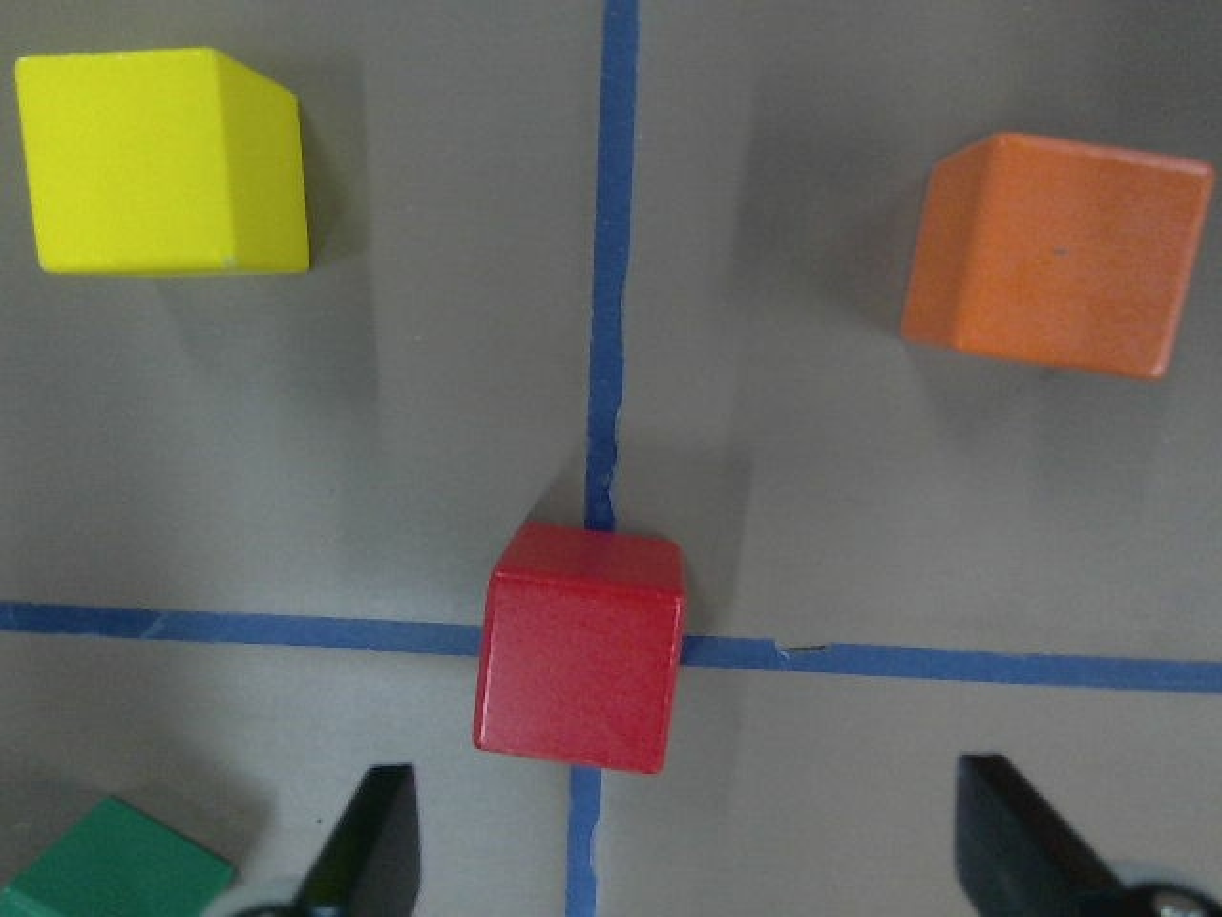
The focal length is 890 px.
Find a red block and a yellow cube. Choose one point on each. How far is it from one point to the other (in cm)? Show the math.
Red block: at (583, 621), depth ~ 21.7 cm
Yellow cube: at (163, 153), depth ~ 20.2 cm
Offset across the image ~ 14.6 cm
Depth offset = 21.7 - 20.2 = 1.5 cm
Straight-line distance = sqrt(offset across the image**2 + depth offset**2) = sqrt(14.6**2 + 1.5**2) = 14.7 cm
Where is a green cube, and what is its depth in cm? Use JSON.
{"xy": [121, 864], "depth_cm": 26.8}
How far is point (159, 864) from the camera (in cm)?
27.5
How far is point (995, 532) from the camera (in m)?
0.258
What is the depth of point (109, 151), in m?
0.202
